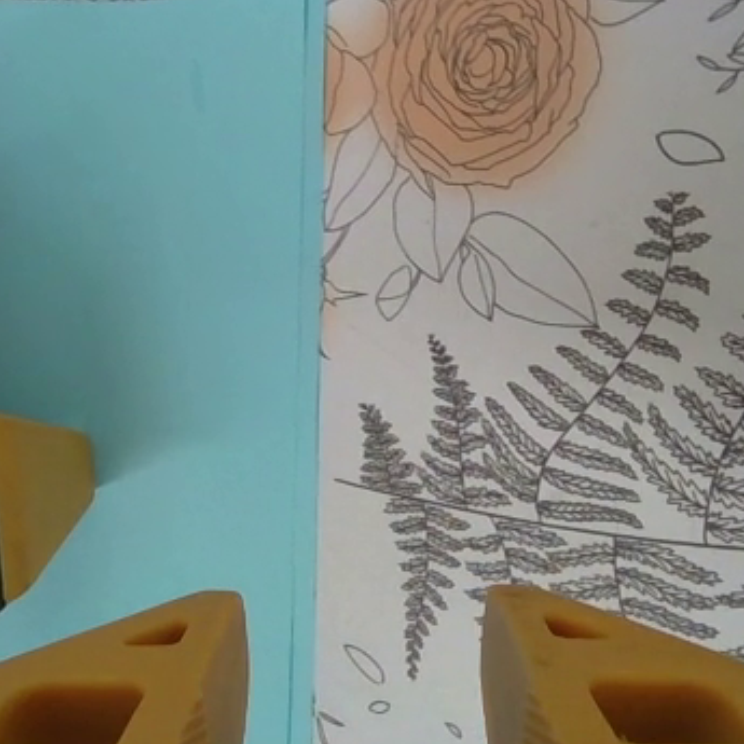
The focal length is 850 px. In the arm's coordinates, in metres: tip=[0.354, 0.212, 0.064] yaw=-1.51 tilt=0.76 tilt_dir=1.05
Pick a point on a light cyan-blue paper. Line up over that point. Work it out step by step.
Light cyan-blue paper: at (149, 141)
Going straight down, the gripper lands at: (559, 522)
Gap right in the picture ~ -0.089 m
Gap up in the picture ~ 0.067 m
Picture right, in the arm's axes = (cos(yaw), sin(yaw)) = (cos(-1.51), sin(-1.51)) = (0.061, -0.998)
Picture up, in the arm's axes = (-sin(yaw), cos(yaw)) = (0.998, 0.061)
Move = gap right * picture right + gap up * picture up = -0.089 * (0.061, -0.998) + 0.067 * (0.998, 0.061) = (0.061, 0.093) m
Goal = tip + move = (0.354, 0.212) + (0.061, 0.093) = (0.415, 0.305) m
Distance to move = sqrt(0.061**2 + 0.093**2) = 0.111 m
Lined up before the move (within 0.02 m)? 0.111 >= 0.02, so no
